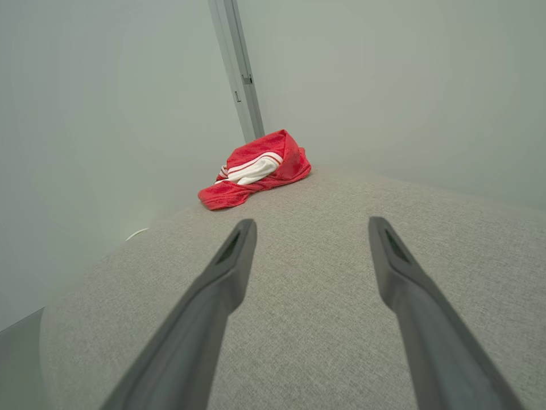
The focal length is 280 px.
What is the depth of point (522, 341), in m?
0.194
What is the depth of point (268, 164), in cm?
47.1
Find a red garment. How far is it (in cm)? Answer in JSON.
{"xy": [272, 151], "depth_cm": 48.4}
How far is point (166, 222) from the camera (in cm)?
47.3
